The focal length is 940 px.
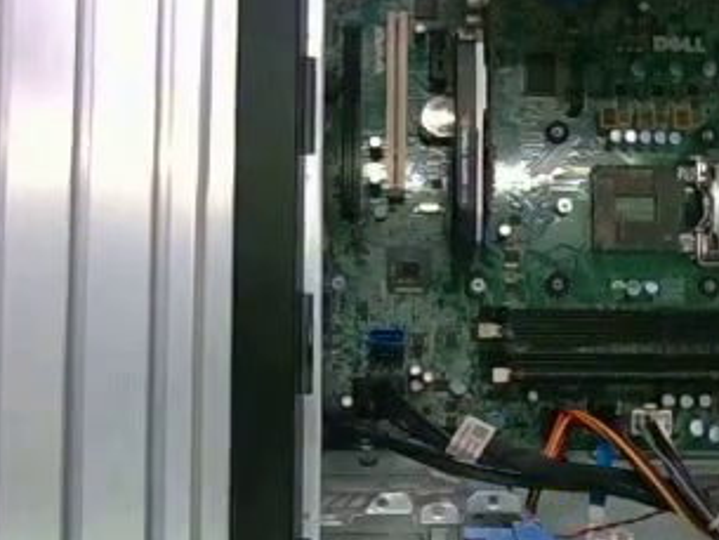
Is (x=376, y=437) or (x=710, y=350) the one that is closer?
(x=376, y=437)

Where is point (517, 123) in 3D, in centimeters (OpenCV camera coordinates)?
(7.8, -7.1, 46.2)

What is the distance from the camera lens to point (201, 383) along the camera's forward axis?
1.544 feet

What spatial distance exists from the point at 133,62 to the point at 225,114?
0.052m

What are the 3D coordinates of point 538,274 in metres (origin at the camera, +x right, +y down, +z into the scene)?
(0.087, 0.002, 0.448)

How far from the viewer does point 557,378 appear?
1.408 feet

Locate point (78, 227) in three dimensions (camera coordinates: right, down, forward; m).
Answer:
(-0.136, -0.019, 0.485)

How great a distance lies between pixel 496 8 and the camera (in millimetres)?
471

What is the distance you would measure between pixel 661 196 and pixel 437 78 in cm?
12.2

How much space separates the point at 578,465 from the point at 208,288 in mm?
205

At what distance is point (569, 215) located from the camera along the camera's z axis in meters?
0.452

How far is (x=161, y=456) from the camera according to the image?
0.466m

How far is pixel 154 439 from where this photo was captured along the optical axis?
1.535ft

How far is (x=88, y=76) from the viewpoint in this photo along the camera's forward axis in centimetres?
49.8

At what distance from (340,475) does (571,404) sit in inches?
4.54

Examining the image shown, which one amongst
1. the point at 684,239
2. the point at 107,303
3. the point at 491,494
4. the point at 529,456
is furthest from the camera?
the point at 107,303

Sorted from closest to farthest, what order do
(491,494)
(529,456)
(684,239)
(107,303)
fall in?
(529,456), (491,494), (684,239), (107,303)

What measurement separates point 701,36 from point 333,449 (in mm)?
272

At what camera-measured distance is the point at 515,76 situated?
466mm

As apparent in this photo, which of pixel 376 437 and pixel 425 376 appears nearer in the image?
pixel 376 437

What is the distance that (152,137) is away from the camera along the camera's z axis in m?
0.491

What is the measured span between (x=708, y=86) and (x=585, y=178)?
0.078 meters

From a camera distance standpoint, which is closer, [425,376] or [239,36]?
[239,36]
